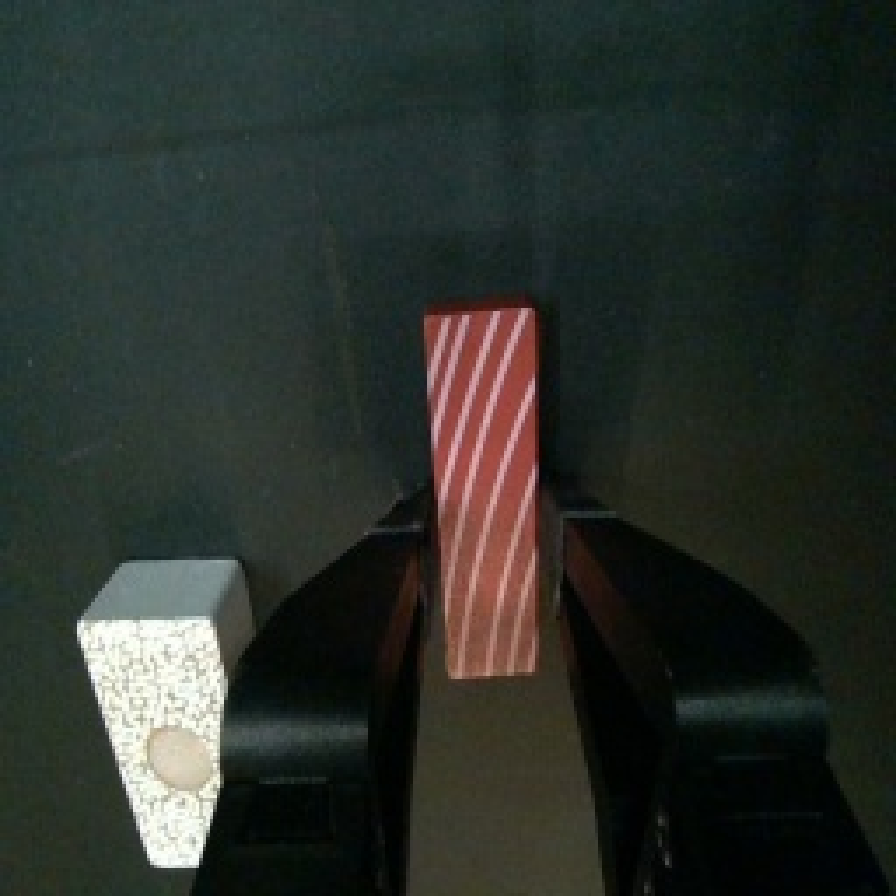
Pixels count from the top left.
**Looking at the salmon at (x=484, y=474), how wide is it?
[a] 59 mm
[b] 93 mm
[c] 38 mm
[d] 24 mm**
d

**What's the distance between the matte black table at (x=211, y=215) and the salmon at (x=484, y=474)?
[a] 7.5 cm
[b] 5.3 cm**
a

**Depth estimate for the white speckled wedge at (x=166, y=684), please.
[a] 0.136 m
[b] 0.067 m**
a

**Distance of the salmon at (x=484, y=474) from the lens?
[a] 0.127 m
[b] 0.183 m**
a

